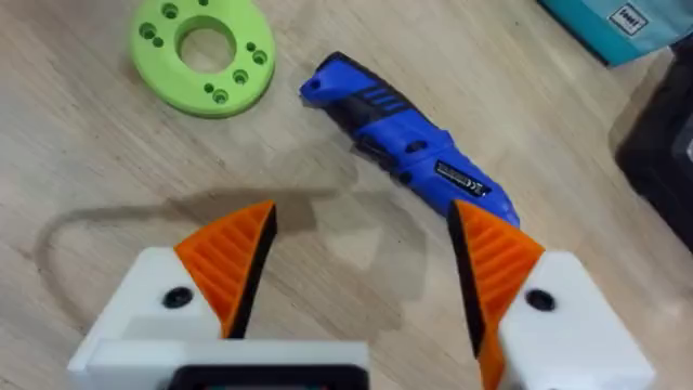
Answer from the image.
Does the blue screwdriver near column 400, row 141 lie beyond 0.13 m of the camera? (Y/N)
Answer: Y
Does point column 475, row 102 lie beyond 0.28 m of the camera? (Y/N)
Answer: Y
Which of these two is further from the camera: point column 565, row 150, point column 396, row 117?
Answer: Between point column 565, row 150 and point column 396, row 117, the one lying at greater depth is point column 565, row 150.
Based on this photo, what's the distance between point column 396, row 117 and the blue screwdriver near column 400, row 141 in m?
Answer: The actual distance between point column 396, row 117 and the blue screwdriver near column 400, row 141 is close to 0.017 m.
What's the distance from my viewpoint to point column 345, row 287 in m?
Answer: The distance between the camera and point column 345, row 287 comes out to 0.309 m.
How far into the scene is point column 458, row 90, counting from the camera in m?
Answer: Point column 458, row 90 sits 0.343 m from the camera.
